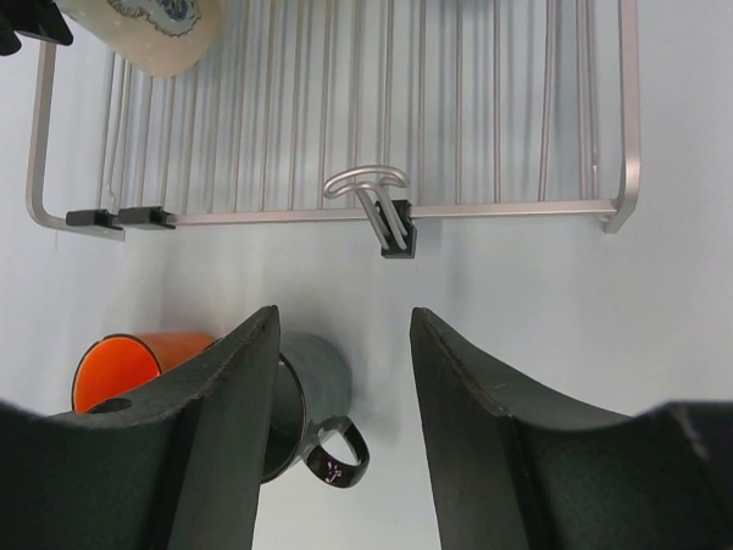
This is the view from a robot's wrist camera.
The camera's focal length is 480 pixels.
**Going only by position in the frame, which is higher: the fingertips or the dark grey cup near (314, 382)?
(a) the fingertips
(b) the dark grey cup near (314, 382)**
(a)

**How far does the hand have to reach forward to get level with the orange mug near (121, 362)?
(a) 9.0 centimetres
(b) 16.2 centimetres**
(a)

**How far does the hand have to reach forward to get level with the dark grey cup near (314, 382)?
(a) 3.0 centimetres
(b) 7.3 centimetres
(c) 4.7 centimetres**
(c)

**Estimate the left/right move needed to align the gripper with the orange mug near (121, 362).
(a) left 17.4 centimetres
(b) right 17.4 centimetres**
(a)

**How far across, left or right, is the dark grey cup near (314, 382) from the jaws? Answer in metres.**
left 0.020 metres

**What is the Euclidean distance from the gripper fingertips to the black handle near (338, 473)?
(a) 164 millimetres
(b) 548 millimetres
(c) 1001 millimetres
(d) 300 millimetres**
(a)

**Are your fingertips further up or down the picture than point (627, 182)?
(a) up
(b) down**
(b)

